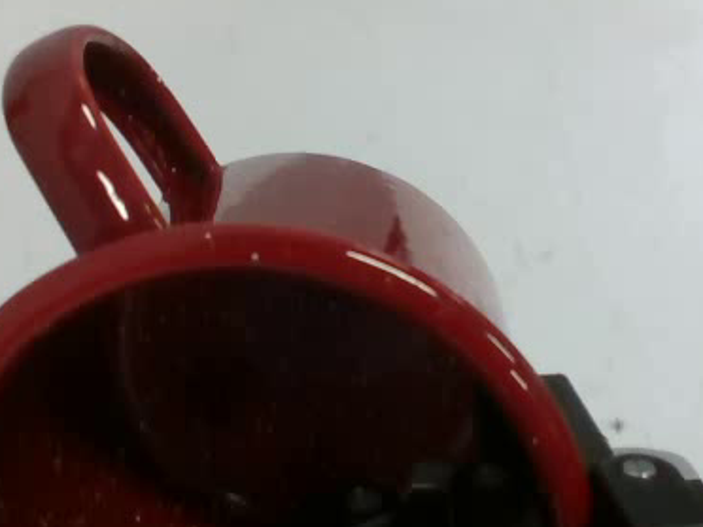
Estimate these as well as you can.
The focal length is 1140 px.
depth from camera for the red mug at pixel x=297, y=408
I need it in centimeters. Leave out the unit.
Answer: 22.6
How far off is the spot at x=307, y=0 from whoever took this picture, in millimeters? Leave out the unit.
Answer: 539
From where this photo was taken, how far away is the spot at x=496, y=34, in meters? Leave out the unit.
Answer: 0.528
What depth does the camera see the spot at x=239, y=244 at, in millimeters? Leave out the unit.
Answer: 141
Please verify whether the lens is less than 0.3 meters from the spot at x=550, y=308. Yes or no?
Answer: no
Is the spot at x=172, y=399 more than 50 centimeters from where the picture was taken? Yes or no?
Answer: no
